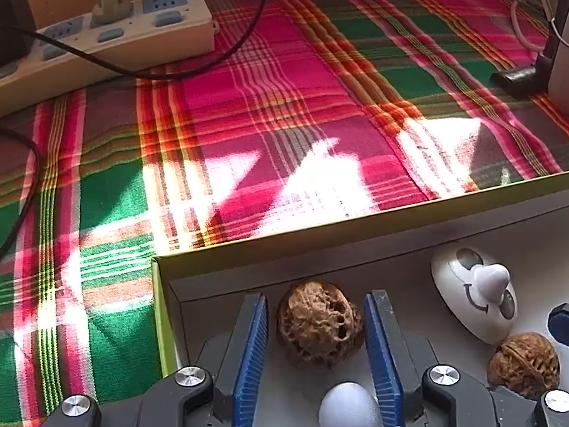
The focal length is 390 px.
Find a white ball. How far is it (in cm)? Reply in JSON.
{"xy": [350, 416], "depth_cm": 9.9}
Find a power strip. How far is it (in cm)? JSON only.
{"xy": [63, 55], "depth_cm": 20.0}
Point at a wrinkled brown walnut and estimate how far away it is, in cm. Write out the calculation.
Position in the image: (318, 325)
Endpoints: (286, 293), (349, 356)
Span in pixels = sqrt((349 - 286)^2 + (356 - 293)^2) = 89 px
Real span ≈ 2.8 cm
Distance from the camera = focal length * real span / span in pixels = 390 * 2.8 / 89 = 12.3 cm
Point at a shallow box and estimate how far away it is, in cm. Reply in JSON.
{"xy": [353, 226], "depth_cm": 12.9}
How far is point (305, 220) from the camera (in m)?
0.168
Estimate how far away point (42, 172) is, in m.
0.175
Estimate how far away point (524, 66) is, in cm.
27.1
